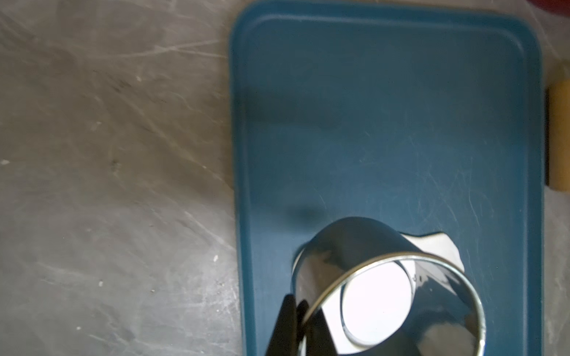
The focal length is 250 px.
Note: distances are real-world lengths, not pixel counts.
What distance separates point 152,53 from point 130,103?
0.035 m

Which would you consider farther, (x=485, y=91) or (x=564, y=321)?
(x=564, y=321)

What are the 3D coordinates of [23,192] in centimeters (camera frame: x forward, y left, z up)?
(16.2, 16.4, -0.8)

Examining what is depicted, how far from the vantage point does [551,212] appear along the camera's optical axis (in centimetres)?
23.0

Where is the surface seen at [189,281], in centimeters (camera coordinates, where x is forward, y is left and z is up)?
(18.1, 6.8, -6.9)

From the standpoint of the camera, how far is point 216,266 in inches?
7.19

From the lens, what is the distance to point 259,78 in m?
0.176

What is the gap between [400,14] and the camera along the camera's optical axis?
0.609 ft

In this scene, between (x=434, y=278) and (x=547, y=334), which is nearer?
(x=434, y=278)

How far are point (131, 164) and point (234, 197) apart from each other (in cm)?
7.1

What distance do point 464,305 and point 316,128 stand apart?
0.130 metres

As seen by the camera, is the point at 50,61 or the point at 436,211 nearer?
the point at 50,61

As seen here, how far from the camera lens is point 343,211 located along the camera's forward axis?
19.0cm

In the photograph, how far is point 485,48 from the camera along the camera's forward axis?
203 millimetres

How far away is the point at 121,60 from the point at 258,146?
0.340 feet

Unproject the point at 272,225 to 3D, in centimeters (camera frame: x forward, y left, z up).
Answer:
(18.3, 0.9, -3.3)

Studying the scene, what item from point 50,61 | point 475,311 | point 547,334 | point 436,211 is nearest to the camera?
point 475,311

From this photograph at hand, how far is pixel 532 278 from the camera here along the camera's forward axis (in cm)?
22.0

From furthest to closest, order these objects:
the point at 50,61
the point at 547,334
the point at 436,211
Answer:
1. the point at 547,334
2. the point at 436,211
3. the point at 50,61

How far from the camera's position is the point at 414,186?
198 mm

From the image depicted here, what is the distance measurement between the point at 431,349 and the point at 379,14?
20.6 cm

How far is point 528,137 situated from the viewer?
0.213 m

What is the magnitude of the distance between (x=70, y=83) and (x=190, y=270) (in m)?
0.139
